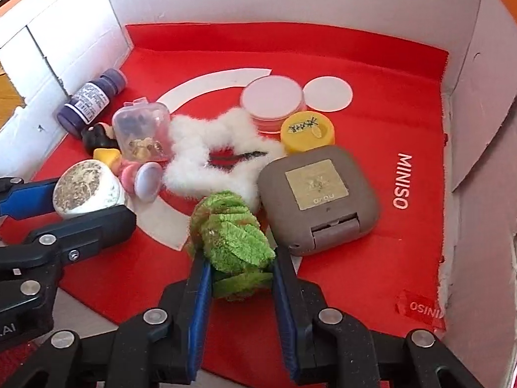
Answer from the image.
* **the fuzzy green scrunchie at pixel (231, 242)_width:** 0.023 metres
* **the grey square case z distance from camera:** 0.125 metres
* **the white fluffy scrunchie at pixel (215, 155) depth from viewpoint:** 0.163 metres
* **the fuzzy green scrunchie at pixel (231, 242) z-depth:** 0.109 metres
